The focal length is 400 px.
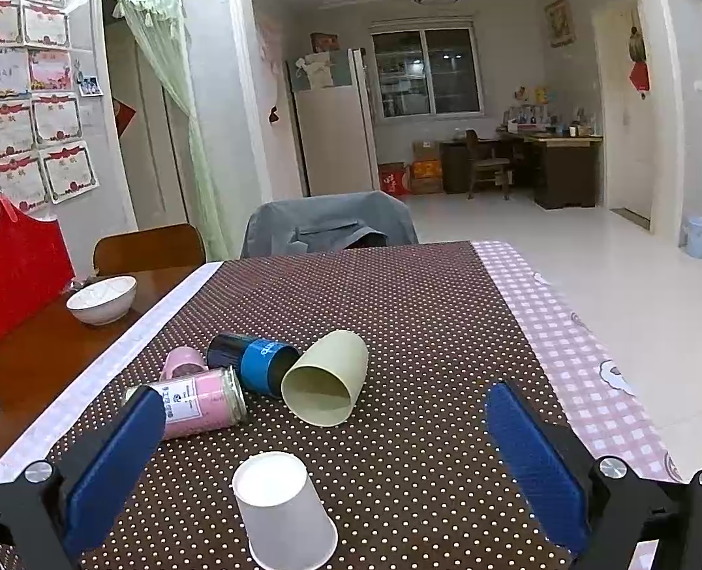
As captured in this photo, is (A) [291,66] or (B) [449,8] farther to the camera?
(B) [449,8]

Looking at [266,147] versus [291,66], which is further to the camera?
[291,66]

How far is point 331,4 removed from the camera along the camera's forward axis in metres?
4.042

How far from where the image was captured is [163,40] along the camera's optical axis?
1.805 m

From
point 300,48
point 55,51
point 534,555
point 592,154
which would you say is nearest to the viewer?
point 534,555

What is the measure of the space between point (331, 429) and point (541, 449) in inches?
13.95

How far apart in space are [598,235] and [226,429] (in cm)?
329.5

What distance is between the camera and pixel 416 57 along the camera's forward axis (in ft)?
14.636

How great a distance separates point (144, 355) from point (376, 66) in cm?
491.3

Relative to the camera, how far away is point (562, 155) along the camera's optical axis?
3429mm

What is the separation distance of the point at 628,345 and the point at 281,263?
1.613 meters

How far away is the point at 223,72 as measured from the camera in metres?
2.211

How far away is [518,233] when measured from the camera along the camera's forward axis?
3065 mm

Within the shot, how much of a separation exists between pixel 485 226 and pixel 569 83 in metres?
2.197

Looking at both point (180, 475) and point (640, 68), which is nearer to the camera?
point (180, 475)

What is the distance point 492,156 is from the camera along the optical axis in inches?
176.84

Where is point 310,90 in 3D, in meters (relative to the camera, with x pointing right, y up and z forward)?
(-0.374, 1.905, 3.632)

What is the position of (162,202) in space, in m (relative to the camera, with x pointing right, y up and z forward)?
(-1.225, 0.536, 2.388)

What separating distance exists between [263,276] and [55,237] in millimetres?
666

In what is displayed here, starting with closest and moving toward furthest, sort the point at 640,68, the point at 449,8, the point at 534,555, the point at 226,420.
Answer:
the point at 534,555, the point at 226,420, the point at 640,68, the point at 449,8

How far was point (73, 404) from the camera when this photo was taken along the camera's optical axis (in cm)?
46.4

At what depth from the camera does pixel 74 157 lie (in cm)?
122.4

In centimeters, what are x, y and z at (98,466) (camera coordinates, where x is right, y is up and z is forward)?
(-5.5, -4.1, 6.9)
